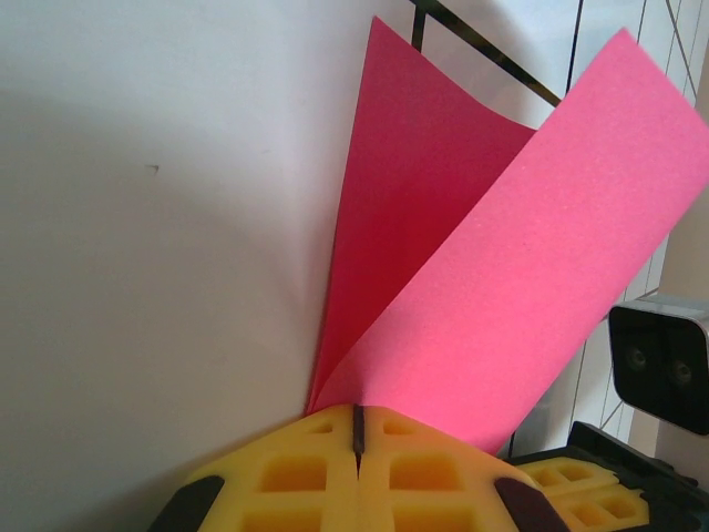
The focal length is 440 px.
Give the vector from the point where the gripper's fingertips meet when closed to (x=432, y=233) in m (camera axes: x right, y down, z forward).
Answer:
(0.018, -0.043, 0.015)

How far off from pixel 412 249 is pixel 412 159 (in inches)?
0.82

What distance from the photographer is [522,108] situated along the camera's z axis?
13.9 cm

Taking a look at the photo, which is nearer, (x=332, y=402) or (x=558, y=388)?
(x=332, y=402)

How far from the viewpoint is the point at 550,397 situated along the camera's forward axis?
21.8 centimetres

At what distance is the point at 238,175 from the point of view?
67 mm

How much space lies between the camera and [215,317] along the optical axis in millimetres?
68

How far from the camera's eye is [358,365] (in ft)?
0.31

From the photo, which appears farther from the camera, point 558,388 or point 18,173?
point 558,388

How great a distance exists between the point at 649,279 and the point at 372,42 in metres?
0.43

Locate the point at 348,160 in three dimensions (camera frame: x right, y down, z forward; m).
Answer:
(-0.001, -0.021, 0.084)

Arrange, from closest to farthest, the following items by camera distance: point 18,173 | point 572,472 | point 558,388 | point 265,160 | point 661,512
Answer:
1. point 18,173
2. point 265,160
3. point 661,512
4. point 572,472
5. point 558,388

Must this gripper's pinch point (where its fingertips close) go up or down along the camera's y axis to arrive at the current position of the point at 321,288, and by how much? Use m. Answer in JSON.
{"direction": "up", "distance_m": 0.030}

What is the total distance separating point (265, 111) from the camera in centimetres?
6.9

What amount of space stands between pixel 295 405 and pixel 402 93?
6.7 cm

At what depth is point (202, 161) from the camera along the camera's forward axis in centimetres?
6.2

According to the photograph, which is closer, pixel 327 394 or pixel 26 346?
pixel 26 346

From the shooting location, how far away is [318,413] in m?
0.09

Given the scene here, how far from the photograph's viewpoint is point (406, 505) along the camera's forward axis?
0.06 meters

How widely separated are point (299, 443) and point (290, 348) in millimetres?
17

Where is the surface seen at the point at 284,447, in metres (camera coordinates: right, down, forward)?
(-0.011, 0.030, 0.073)

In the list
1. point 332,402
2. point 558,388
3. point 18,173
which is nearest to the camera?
point 18,173

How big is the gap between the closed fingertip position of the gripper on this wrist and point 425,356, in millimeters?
24

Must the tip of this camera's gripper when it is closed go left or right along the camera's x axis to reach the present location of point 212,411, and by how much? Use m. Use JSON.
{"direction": "left", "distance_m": 0.024}

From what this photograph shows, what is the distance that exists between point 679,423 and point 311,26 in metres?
0.18

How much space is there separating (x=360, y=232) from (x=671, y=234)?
0.54m

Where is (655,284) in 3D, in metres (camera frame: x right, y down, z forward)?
(0.312, 0.016, 0.447)
